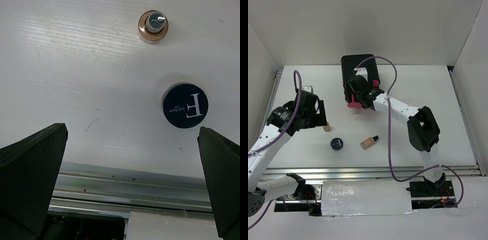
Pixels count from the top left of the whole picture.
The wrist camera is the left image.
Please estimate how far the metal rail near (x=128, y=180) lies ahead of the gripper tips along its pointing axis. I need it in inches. around 2.8 in
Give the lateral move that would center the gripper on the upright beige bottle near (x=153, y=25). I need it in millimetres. right by 18 mm
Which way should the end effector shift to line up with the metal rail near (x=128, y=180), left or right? left
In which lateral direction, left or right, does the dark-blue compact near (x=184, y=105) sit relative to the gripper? right
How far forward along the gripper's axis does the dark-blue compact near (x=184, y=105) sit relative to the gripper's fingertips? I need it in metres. around 0.132 m
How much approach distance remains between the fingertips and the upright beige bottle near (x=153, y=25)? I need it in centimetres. around 14.5 cm
